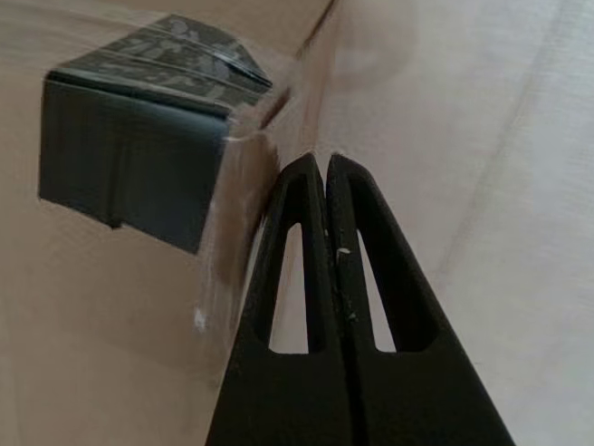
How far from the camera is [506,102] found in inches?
8.15

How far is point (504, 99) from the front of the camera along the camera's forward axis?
0.206 m

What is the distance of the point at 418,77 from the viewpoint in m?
0.208

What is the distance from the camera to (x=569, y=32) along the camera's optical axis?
0.189 meters

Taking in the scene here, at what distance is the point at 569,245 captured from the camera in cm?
23.4

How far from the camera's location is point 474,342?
0.896 ft

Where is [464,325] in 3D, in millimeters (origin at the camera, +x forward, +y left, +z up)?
(269, -75, -46)

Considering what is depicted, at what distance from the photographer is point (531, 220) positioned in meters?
0.232

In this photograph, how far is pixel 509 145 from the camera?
0.708 feet

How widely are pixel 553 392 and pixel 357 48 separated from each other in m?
0.185

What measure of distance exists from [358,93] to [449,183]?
0.051 metres

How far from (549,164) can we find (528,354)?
0.097 m

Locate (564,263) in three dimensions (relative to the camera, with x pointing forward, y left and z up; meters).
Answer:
(0.240, -0.107, -0.016)

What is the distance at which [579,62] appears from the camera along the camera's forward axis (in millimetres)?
193

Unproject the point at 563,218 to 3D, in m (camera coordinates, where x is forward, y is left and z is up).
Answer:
(0.228, -0.102, 0.002)
